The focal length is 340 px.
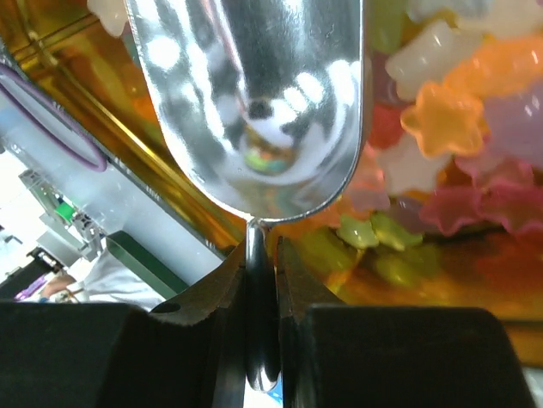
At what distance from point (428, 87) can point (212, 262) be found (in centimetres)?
30.6

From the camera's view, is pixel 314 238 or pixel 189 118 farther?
pixel 314 238

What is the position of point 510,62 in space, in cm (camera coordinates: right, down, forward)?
(5.3, -3.1, 7.3)

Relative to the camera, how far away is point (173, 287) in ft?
1.75

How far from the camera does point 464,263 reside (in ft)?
0.40

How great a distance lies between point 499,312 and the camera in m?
0.11

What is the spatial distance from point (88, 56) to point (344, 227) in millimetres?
129

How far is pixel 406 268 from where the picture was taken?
0.468 ft

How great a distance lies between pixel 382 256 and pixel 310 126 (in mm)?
86

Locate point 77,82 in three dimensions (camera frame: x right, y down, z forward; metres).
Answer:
(-0.078, -0.049, 0.136)

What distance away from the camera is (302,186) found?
9.9 cm

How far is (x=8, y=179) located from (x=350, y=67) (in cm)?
76.9

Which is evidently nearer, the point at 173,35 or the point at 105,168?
the point at 173,35

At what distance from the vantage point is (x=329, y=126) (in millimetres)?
89

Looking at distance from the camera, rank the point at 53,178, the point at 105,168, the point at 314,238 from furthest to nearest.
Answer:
the point at 53,178
the point at 105,168
the point at 314,238

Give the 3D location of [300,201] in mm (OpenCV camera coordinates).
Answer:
(8, -1, 99)

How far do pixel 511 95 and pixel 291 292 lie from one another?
70 mm

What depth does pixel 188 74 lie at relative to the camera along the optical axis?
0.308ft

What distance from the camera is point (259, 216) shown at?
101 mm

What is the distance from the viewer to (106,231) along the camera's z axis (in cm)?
64.6

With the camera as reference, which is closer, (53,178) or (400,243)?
(400,243)

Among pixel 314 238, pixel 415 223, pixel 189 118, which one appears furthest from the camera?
pixel 314 238

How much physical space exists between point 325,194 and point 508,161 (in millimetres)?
50
